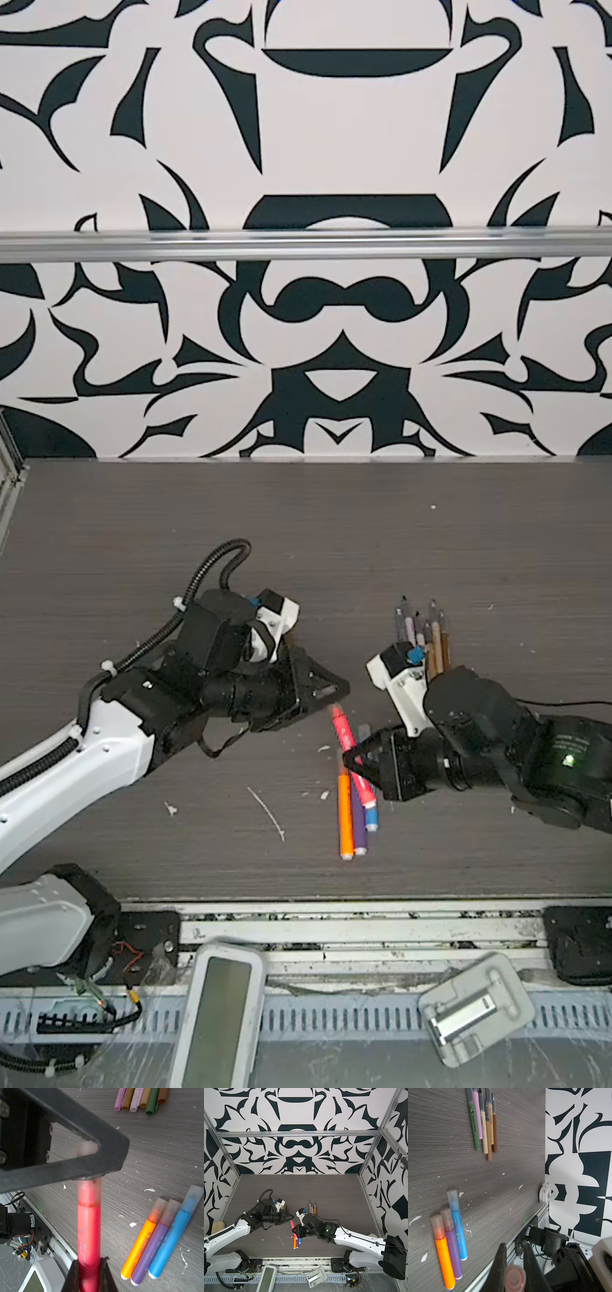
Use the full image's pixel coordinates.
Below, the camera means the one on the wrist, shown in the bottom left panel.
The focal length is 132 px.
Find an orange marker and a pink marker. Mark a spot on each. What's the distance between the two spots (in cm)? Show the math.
Orange marker: at (139, 1245), depth: about 20.3 cm
Pink marker: at (89, 1227), depth: about 8.0 cm
Gap in the image plane: about 9.5 cm
Depth gap = 20.3 - 8.0 = 12.3 cm
Total distance = sqrt(gap in the image plane^2 + depth gap^2) = sqrt(9.5^2 + 12.3^2) = 15.5 cm
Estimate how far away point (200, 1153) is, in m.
0.181
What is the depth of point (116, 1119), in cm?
27.0
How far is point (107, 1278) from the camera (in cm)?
7.2
